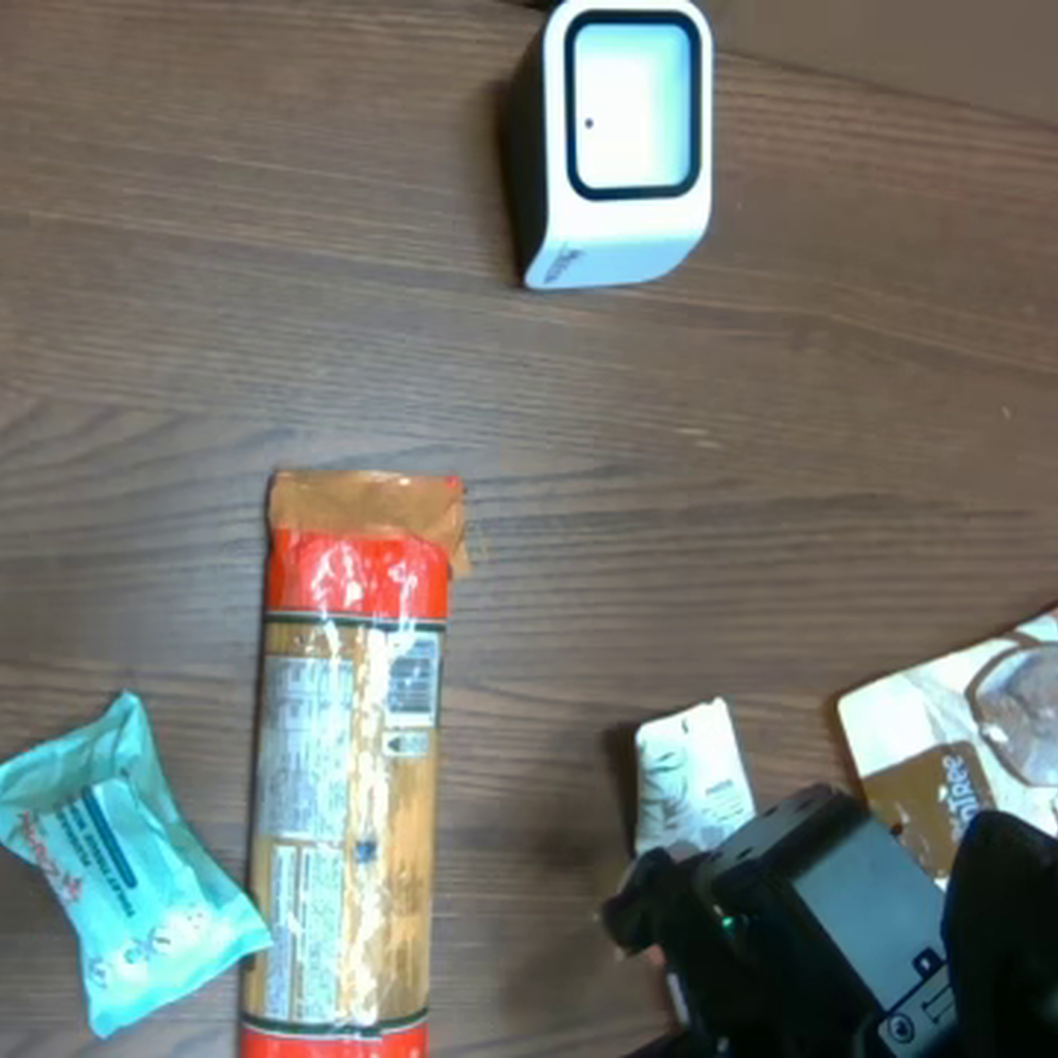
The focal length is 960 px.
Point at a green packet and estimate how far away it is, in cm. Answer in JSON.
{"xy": [74, 806], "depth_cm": 40.5}
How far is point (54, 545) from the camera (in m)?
0.448
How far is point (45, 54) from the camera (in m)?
0.472
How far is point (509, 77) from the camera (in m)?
0.532
